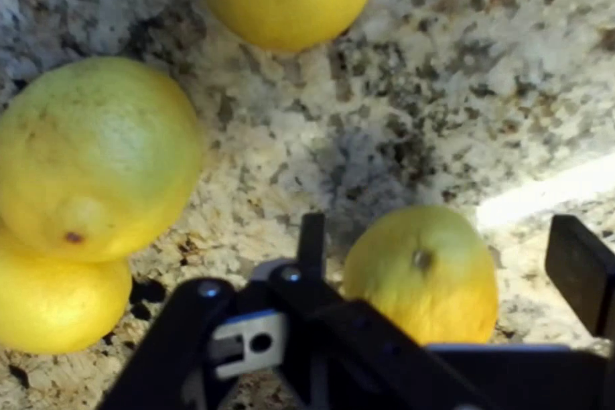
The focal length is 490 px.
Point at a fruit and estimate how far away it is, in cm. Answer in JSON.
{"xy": [94, 161], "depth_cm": 14.0}
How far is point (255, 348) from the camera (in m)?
0.116
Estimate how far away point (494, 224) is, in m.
0.204
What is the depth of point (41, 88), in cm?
14.6
